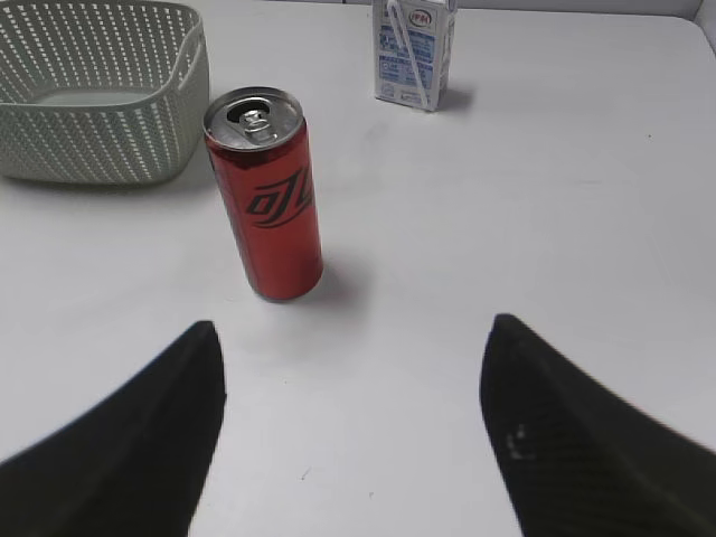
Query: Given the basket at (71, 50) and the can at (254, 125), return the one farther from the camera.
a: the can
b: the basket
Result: b: the basket
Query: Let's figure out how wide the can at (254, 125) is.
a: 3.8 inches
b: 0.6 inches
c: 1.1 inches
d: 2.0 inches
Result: d: 2.0 inches
